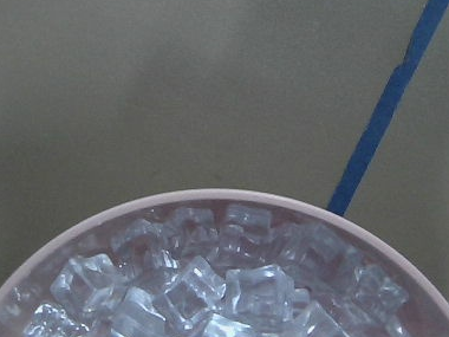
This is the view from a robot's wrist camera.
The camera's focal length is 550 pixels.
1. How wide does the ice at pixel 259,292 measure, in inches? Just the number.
1.1
